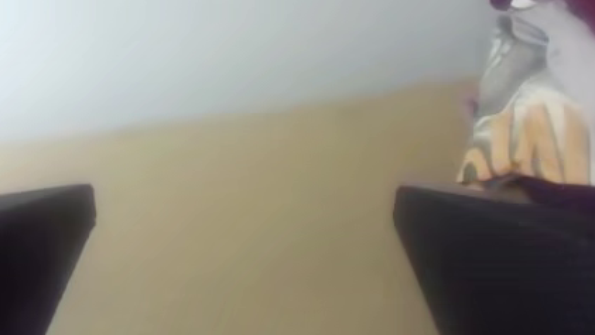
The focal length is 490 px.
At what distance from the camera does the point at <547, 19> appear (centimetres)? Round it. around 32 centimetres
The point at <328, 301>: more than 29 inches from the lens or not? no
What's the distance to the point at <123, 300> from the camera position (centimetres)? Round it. around 35 centimetres
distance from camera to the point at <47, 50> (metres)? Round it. around 0.73 metres
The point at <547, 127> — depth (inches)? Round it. around 12 inches
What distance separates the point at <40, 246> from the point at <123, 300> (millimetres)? around 294 millimetres
